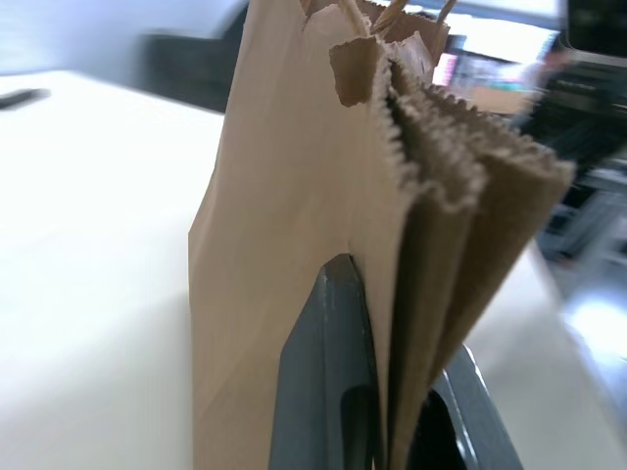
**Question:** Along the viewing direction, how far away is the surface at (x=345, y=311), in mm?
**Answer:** roughly 65 millimeters

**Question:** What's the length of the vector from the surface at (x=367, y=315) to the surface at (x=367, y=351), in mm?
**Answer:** roughly 7 millimeters

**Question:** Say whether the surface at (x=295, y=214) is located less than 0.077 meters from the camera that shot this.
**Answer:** no

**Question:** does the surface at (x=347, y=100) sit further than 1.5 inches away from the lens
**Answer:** yes

